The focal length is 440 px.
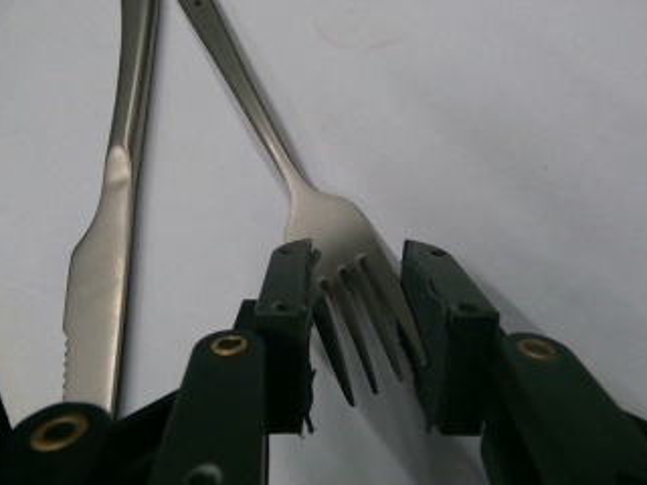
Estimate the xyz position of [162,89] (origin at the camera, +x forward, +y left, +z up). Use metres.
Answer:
(0.159, 0.059, 0.056)

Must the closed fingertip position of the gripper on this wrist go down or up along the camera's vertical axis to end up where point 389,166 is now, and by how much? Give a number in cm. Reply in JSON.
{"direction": "up", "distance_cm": 2.8}

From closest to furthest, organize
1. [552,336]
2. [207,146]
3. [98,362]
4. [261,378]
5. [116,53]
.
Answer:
[261,378], [552,336], [98,362], [207,146], [116,53]

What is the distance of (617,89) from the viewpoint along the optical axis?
0.120 metres

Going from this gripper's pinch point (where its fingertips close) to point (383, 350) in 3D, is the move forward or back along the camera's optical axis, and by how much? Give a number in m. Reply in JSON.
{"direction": "back", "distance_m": 0.024}

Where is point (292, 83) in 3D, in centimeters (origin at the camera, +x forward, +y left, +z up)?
(14.7, 1.1, 5.3)

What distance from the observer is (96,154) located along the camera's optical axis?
6.06 inches

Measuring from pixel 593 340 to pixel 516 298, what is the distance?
0.059 feet

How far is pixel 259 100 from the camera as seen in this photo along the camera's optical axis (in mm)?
146

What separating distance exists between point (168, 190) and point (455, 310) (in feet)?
0.341

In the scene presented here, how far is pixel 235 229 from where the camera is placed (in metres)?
0.130

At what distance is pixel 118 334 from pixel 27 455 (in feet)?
0.255

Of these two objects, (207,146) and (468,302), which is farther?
(207,146)

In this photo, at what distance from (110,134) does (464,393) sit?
0.459 feet

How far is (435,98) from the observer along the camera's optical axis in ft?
0.434

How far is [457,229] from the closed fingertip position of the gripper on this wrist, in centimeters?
3.1

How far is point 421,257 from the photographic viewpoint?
0.287ft

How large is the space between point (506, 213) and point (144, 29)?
0.148m

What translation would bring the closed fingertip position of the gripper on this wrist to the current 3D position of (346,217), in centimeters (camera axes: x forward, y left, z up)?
(1.0, 0.0, 1.4)

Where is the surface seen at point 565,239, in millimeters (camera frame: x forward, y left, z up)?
(109, -59, 1)

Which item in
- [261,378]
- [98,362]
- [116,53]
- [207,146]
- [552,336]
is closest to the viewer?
[261,378]

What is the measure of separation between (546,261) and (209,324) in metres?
0.088

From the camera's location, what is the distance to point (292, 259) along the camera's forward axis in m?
0.090

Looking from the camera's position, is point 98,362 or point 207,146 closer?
point 98,362

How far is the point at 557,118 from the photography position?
0.397 feet

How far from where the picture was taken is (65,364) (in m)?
0.123

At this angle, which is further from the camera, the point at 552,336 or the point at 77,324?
the point at 77,324
